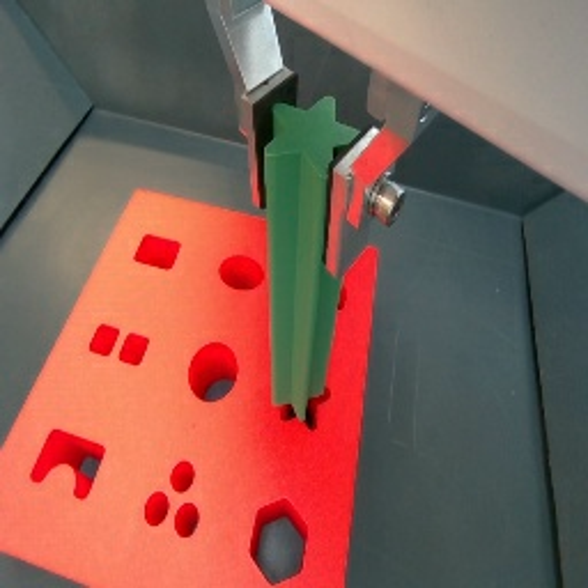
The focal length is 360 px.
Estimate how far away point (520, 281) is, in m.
0.356
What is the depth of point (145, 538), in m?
0.210
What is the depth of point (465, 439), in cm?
28.7
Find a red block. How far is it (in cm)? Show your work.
Position in the image: (150, 446)
Opposite edges: (38, 380), (360, 413)
Size in the image = sqrt((360 - 38)^2 + (413 - 380)^2) = 324 px
Physical size: about 22.7 cm
Distance = focal length * physical size / size in the image = 360 * 22.7 / 324 = 25.2 cm
